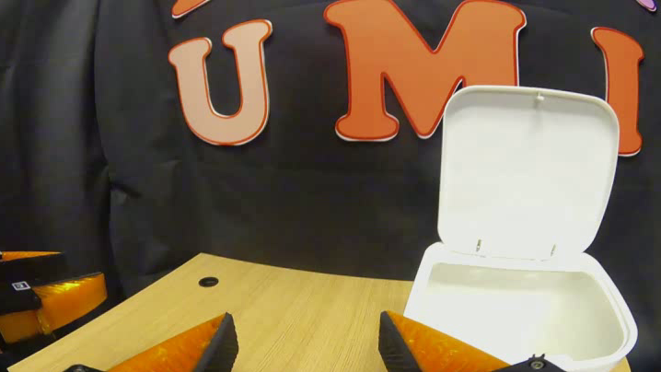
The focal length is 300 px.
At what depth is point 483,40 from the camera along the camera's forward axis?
0.41 m

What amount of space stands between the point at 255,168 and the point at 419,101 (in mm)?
389

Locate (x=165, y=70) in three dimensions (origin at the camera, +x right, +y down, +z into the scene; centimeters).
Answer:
(-43.2, -35.7, 63.8)

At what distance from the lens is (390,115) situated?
52.1cm

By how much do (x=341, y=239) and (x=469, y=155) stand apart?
42.3cm

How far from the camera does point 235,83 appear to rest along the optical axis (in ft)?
1.95

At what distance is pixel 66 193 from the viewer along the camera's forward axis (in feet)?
1.65

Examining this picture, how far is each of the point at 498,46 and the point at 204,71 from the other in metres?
0.64

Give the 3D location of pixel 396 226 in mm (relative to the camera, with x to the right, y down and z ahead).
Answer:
(138, 93, 594)

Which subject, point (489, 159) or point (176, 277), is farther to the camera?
point (176, 277)

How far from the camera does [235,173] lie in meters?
0.67

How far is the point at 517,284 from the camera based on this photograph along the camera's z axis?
0.29 metres

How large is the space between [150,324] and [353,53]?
0.71m

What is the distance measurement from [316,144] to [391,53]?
25.2cm

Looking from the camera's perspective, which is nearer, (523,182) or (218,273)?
(523,182)

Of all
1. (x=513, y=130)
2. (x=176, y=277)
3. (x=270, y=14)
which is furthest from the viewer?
(x=176, y=277)

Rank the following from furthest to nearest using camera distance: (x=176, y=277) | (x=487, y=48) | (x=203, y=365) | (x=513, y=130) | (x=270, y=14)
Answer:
(x=176, y=277) → (x=270, y=14) → (x=487, y=48) → (x=513, y=130) → (x=203, y=365)

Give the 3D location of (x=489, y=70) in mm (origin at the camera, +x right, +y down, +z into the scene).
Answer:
(288, -232, 431)

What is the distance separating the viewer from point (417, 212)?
1.869ft

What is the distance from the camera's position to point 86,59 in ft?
1.54

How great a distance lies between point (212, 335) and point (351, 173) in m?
0.49

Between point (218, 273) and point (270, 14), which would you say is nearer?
point (270, 14)

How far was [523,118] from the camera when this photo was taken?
244 millimetres
